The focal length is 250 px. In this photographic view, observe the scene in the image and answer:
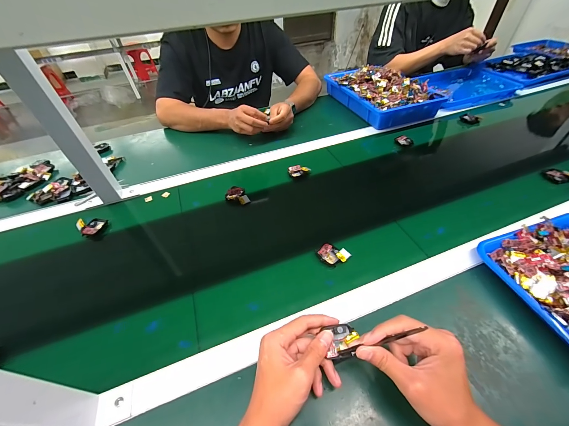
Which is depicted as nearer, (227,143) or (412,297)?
(412,297)

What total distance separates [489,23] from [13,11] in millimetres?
2304

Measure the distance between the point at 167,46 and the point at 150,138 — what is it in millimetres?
290

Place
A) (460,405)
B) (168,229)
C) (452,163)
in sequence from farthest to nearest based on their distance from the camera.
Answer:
(452,163) > (168,229) > (460,405)

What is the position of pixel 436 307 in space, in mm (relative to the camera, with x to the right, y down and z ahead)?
(234, 145, 377)

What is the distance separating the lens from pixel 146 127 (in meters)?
2.253

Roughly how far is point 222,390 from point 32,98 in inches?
20.88

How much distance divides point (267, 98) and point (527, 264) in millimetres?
942

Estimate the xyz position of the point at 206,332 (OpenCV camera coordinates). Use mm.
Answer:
(-118, 179, 369)

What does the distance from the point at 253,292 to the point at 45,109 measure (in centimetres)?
46.2

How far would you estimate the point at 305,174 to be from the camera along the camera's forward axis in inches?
24.00

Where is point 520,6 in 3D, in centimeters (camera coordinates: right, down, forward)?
(149.7, -131.0, 155.7)

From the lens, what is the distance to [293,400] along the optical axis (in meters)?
0.252

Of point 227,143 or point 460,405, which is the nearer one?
point 460,405

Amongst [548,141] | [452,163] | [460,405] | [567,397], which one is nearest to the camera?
[460,405]

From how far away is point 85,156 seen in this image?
0.489 m

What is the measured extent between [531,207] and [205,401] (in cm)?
68.4

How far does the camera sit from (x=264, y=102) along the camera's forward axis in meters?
1.004

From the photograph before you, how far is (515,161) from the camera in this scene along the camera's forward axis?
4.746 ft

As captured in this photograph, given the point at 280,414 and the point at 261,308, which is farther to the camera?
the point at 261,308

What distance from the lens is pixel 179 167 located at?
2.260 feet

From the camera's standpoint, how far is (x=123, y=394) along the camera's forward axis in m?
0.314

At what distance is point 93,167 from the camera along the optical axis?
19.97 inches
